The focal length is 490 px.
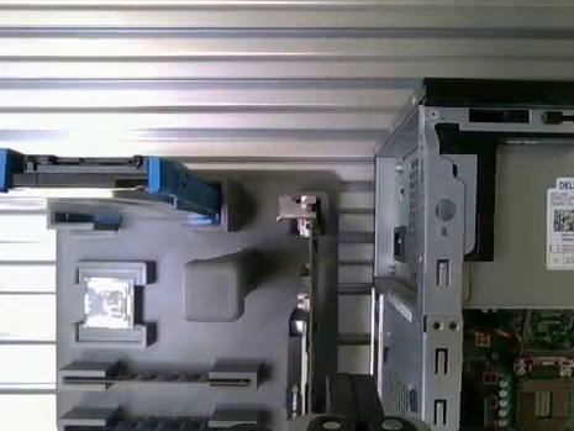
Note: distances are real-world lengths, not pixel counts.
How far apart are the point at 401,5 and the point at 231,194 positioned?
0.645 ft

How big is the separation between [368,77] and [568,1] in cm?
16.5

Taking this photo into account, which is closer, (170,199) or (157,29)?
(170,199)

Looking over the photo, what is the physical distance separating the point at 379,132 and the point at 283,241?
11.2cm

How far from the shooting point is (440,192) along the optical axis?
0.204 meters

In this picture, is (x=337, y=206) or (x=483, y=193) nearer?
(x=483, y=193)

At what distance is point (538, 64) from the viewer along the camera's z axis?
1.209 feet

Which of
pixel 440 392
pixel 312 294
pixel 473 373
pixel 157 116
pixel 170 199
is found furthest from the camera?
pixel 157 116

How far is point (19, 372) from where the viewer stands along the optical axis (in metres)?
0.388

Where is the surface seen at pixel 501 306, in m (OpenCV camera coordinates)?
(0.099, 0.042, 0.216)

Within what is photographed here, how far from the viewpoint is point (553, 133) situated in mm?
210

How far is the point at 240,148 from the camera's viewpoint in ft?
1.255

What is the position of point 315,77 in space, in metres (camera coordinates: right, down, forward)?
(0.022, -0.106, 0.381)

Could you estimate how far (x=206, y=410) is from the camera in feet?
1.214

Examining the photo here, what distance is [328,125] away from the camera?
0.379 metres

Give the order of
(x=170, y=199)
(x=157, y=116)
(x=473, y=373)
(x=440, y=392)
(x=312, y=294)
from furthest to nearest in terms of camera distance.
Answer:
(x=157, y=116)
(x=473, y=373)
(x=312, y=294)
(x=170, y=199)
(x=440, y=392)

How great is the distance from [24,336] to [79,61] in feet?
0.719

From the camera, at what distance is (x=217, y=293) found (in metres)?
0.236

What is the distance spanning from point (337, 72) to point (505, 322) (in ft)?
0.750

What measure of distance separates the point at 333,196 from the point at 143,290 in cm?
16.2

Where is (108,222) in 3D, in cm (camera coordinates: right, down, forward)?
(-13.1, 0.6, 36.5)

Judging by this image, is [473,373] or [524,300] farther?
[473,373]

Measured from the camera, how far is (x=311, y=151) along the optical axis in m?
0.379
